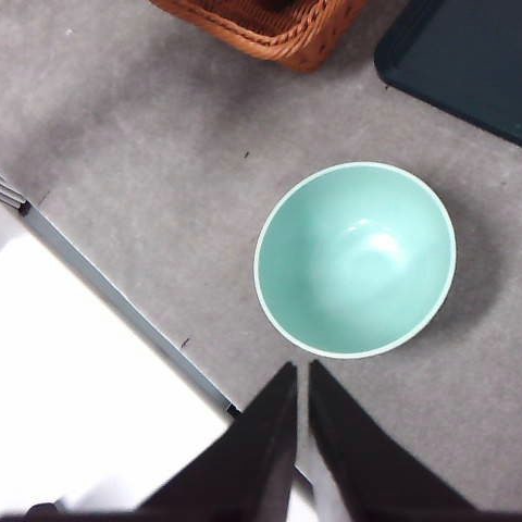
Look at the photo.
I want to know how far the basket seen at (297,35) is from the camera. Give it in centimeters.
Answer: 34.4
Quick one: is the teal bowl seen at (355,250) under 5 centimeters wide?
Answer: No.
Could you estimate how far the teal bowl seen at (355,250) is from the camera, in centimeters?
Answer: 34.2
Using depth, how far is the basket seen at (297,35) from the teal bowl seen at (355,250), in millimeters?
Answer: 156
